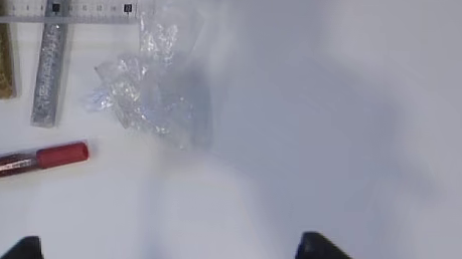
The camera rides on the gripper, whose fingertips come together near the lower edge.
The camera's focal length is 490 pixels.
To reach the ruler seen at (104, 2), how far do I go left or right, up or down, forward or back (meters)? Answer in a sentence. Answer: My fingers reach the ruler once I move 0.04 m to the left, 0.02 m up and 0.25 m forward.
